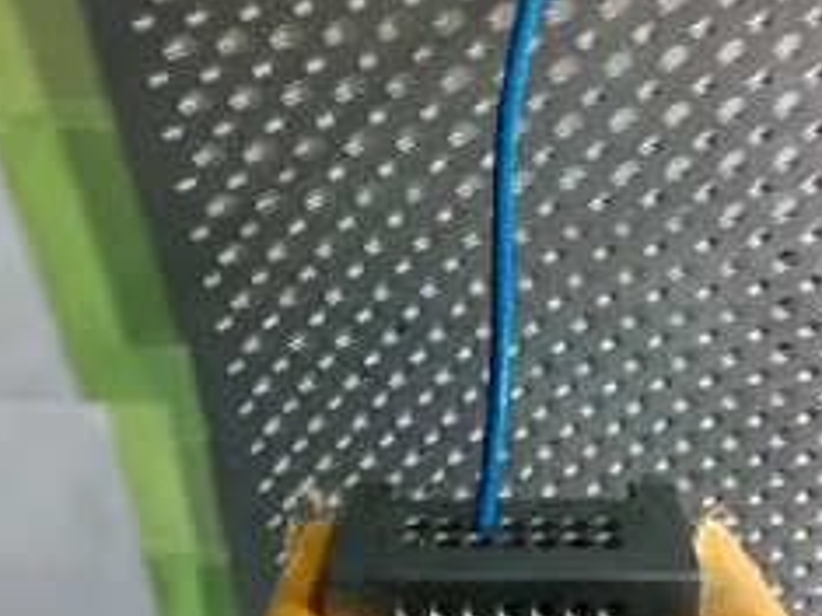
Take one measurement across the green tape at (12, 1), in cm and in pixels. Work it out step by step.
Actual size ≈ 4.8 cm
Edge pixels: (69, 347), (170, 316)
Size in the image = √((170 − 69)² + (347 − 316)²) = 106 px
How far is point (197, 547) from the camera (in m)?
0.501
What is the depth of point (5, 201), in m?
0.422
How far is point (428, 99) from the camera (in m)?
0.394
